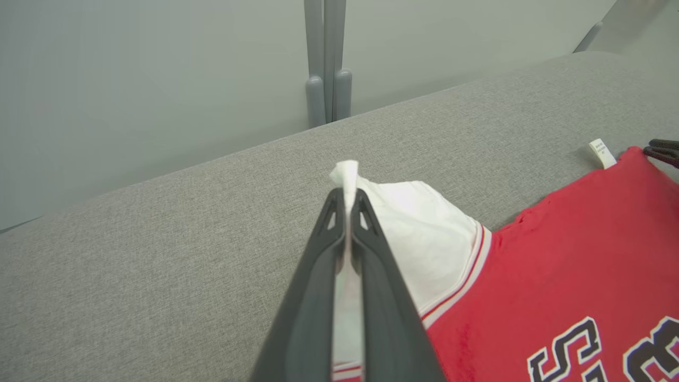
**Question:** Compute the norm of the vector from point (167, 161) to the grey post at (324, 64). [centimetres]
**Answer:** Looks like 39.1 cm.

